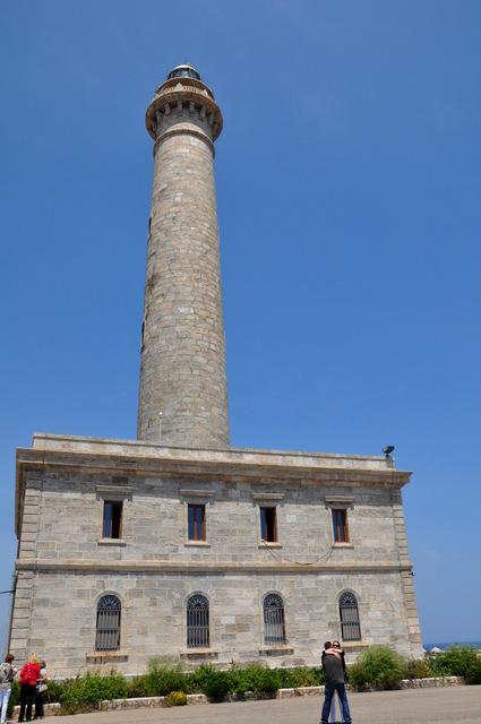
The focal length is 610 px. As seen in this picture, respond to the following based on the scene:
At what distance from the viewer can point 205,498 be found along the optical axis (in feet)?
64.9

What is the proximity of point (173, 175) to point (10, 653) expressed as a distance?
1934cm

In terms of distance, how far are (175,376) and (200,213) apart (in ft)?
25.2

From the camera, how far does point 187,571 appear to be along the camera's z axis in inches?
734

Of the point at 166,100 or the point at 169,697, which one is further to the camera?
the point at 166,100

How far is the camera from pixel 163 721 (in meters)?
12.3

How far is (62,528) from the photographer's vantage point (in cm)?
1772

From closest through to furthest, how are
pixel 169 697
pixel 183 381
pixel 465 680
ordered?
pixel 169 697, pixel 465 680, pixel 183 381

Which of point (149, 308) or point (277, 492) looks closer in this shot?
point (277, 492)

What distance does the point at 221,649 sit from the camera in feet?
59.9

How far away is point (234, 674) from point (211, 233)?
17.1 m

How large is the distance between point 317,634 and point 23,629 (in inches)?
351

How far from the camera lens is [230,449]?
20.6 metres

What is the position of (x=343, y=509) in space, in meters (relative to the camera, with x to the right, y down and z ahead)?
(3.61, 5.17, 21.41)

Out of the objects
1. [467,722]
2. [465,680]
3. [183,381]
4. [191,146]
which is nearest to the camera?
[467,722]

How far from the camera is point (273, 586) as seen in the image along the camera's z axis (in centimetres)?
1941

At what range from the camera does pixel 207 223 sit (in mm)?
26375

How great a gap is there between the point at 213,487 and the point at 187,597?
3483mm

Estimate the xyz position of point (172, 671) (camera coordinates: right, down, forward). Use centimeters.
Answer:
(-183, 836, 1650)

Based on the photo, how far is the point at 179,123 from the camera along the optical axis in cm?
2809

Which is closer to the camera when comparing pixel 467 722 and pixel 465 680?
pixel 467 722

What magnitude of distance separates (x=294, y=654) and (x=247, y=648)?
1554 mm

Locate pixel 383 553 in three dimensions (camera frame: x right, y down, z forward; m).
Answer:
(4.95, 6.66, 21.22)
